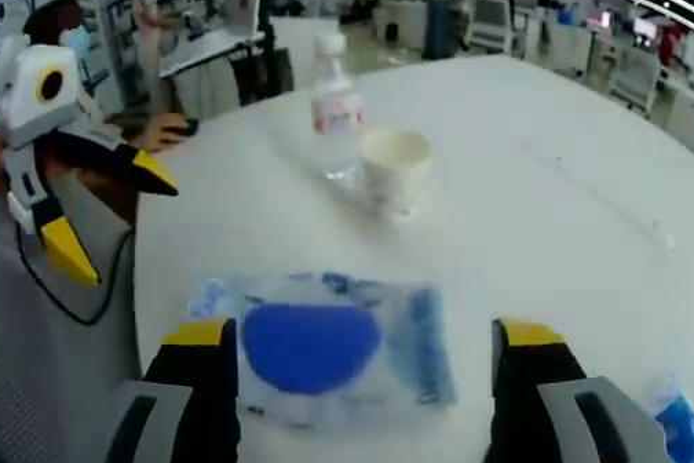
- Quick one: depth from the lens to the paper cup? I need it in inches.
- Estimated at 11.2 inches.
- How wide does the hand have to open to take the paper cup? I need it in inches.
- That'd be about 2.3 inches.
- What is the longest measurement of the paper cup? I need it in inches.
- My estimate is 3.6 inches.
